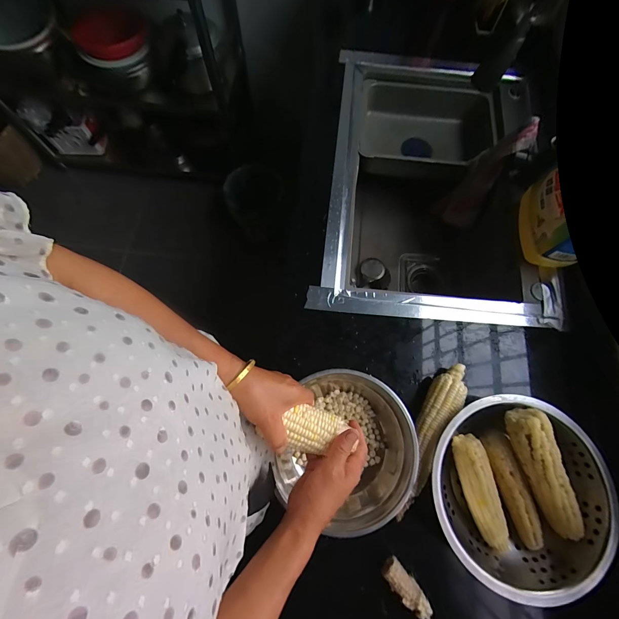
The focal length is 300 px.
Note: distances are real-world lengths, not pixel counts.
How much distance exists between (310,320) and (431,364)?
0.803 ft

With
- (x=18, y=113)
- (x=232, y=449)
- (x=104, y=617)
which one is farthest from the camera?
(x=18, y=113)

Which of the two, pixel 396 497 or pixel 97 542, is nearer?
pixel 97 542

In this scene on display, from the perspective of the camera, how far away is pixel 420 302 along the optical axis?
1.957ft

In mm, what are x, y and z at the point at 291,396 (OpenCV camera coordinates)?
(-22, 105, 360)

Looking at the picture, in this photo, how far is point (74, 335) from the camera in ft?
0.523

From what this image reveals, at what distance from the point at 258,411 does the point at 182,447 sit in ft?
0.517

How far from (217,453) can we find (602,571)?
1.877 ft

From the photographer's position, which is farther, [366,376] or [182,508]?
[366,376]

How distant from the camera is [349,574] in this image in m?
0.468

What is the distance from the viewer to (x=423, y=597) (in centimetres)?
43.8

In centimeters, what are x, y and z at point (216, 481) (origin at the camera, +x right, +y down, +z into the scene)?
(-6.5, 12.0, 20.8)

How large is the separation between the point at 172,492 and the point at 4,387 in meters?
0.094

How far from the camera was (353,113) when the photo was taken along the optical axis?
73.5 centimetres

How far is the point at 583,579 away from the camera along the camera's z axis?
414mm

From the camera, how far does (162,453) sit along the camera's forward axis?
6.65 inches

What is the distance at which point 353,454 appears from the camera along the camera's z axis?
1.285 ft

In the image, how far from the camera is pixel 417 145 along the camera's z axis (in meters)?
0.836

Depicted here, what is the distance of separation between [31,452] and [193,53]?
1.456 m

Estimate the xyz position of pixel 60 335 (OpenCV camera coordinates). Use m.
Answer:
(-0.129, 0.013, 0.154)

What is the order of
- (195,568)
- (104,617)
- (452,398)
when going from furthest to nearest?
(452,398)
(195,568)
(104,617)

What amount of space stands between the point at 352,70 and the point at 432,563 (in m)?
1.103

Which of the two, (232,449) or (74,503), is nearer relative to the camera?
(74,503)
